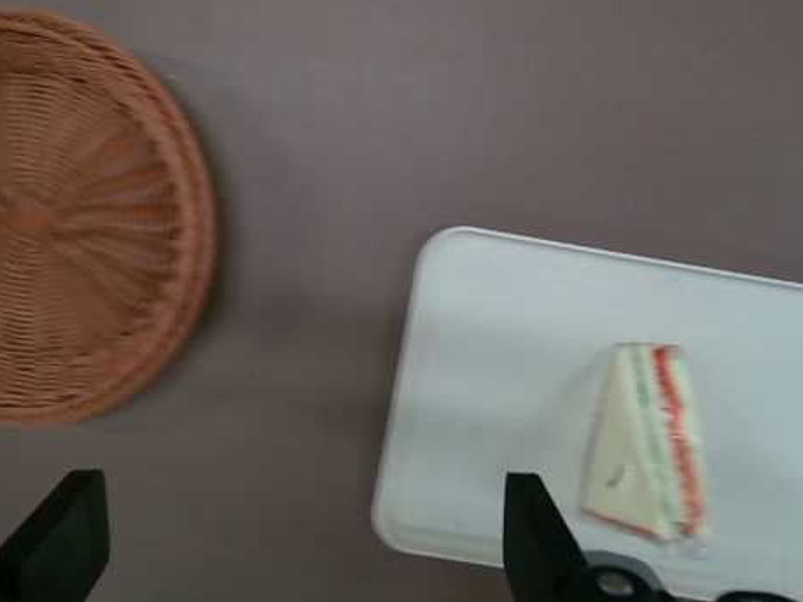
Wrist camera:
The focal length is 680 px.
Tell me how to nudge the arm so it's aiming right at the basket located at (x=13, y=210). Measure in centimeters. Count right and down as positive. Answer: (-24.9, -3.3)
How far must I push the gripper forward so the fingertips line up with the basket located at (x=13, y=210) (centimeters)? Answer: 35.9
